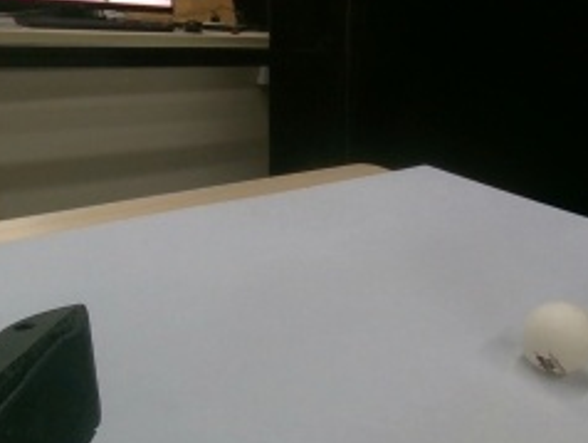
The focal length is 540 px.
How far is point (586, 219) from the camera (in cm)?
54.4
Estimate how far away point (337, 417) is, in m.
0.26
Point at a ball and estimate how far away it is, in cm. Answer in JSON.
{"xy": [559, 337], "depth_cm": 28.2}
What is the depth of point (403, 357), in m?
0.31
